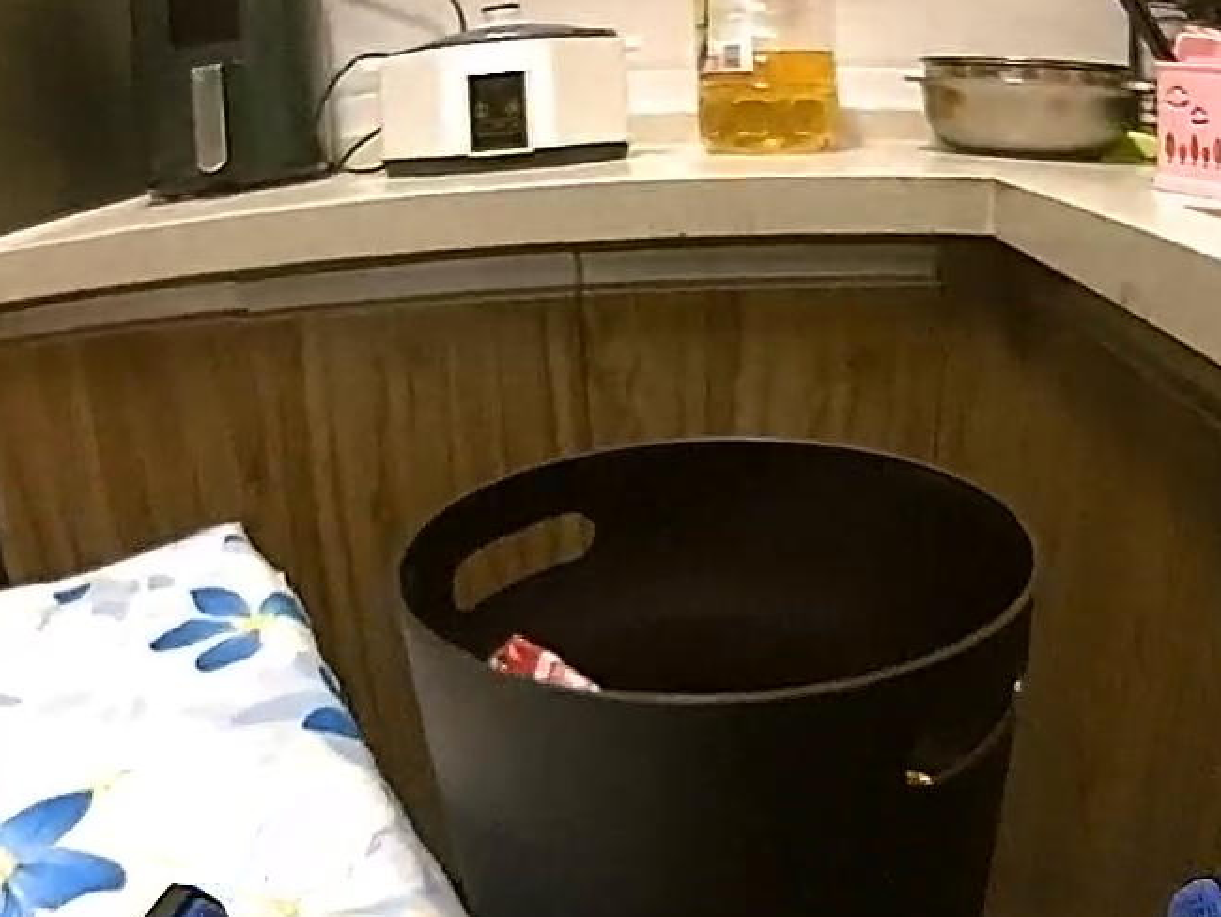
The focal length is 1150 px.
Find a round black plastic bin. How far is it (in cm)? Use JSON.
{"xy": [716, 735], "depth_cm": 30.1}
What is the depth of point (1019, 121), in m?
1.155
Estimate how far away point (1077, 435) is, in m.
0.779
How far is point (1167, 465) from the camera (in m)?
0.611
